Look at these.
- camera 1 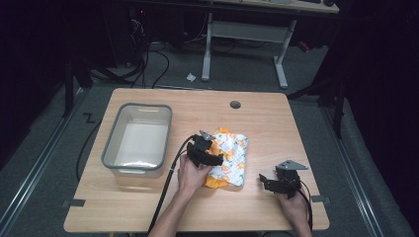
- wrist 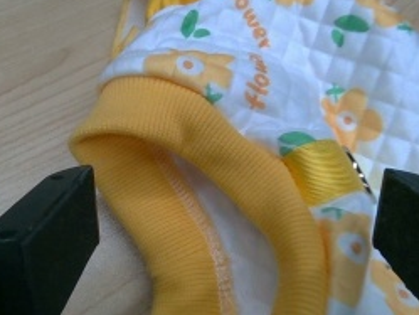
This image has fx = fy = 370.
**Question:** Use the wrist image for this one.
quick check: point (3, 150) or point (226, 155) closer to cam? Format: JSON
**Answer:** {"answer": "point (226, 155)"}

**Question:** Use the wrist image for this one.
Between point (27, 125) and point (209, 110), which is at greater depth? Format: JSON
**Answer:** {"answer": "point (27, 125)"}

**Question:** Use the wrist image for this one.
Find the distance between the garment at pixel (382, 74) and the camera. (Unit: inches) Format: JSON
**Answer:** {"answer_in": 5.9}

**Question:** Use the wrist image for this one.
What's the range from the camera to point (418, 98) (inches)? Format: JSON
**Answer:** {"answer_in": 5.7}

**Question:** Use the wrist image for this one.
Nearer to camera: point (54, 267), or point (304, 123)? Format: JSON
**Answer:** {"answer": "point (54, 267)"}

